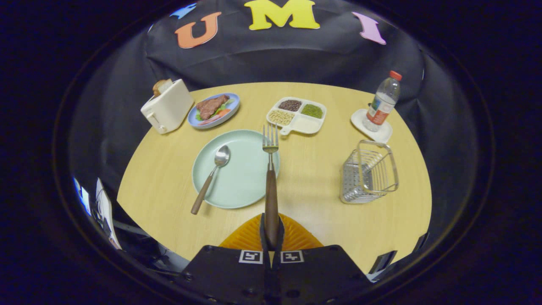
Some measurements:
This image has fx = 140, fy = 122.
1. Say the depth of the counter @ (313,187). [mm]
~264 mm.
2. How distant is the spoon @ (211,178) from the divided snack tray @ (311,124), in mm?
~298 mm.
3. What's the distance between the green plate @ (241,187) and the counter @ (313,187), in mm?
~149 mm.
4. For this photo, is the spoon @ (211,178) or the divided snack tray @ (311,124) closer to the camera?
The spoon.
